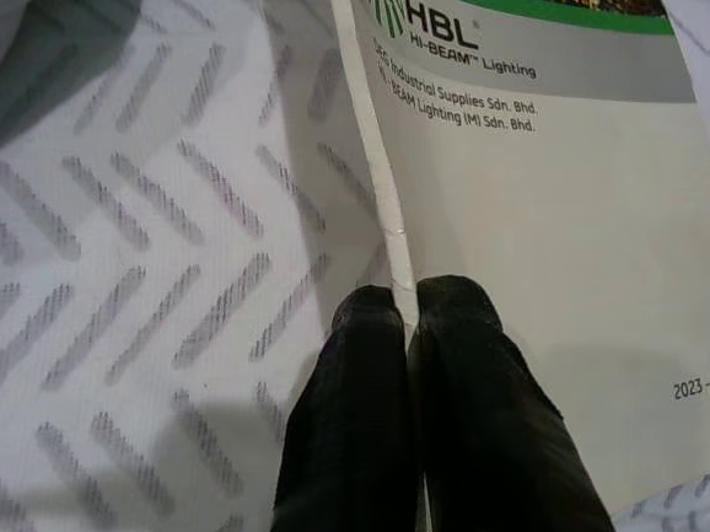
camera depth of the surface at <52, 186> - 4.9in
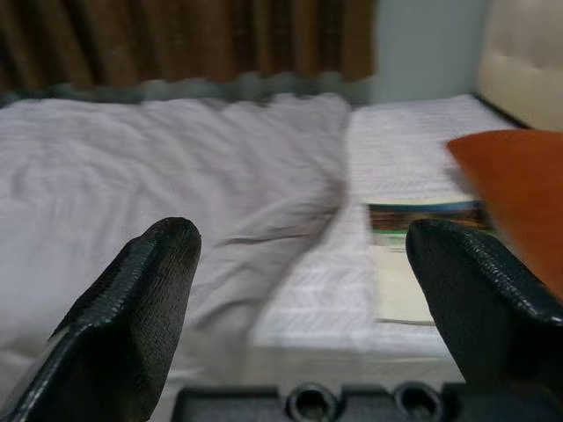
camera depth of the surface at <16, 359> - 18.8in
